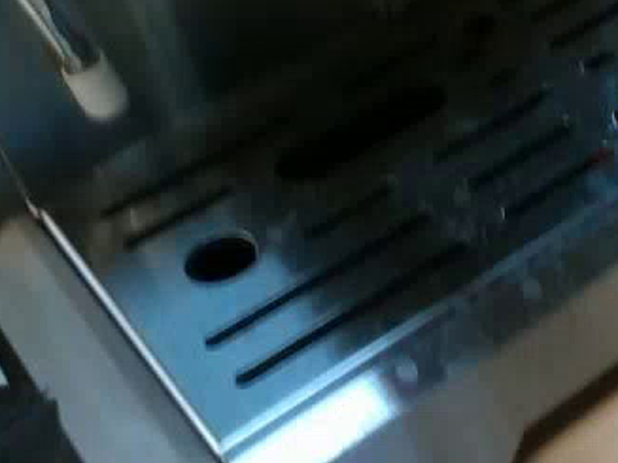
The camera sees the spot at pixel (x=78, y=276) at a depth of 30.4 cm.
In the depth comparison of the spot at pixel (x=579, y=233) and the spot at pixel (x=199, y=53), the closer one is the spot at pixel (x=579, y=233).
The segment joining the grille seen at (x=409, y=273) and the spot at pixel (x=199, y=53) has a length of 9.7 cm.
